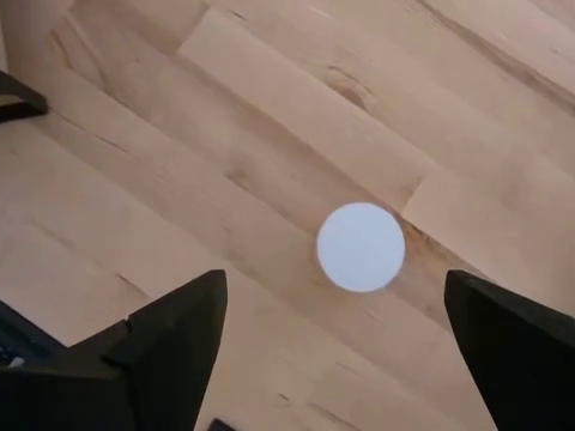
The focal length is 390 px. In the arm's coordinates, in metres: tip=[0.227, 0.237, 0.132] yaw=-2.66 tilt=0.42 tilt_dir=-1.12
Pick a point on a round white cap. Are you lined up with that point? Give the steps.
Round white cap: at (361, 241)
Going straight down, the gripper lands at: (323, 265)
Error right in the image: about 0.019 m
Error up in the image: about 0.012 m
Image right, in the arm's axes = (cos(yaw), sin(yaw)) = (cos(-2.66), sin(-2.66)) = (-0.886, -0.463)
Image up, in the arm's axes = (-sin(yaw), cos(yaw)) = (0.463, -0.886)
Move = error right * image right + error up * image up = 0.019 * (-0.886, -0.463) + 0.012 * (0.463, -0.886) = (-0.011, -0.019) m
New position = tip + move = (0.227, 0.237) + (-0.011, -0.019) = (0.216, 0.218) m
Length of the move = sqrt((-0.011)^2 + (-0.019)^2) = 0.022 m
Lined up (within 0.02 m)? 0.022 >= 0.02, so no
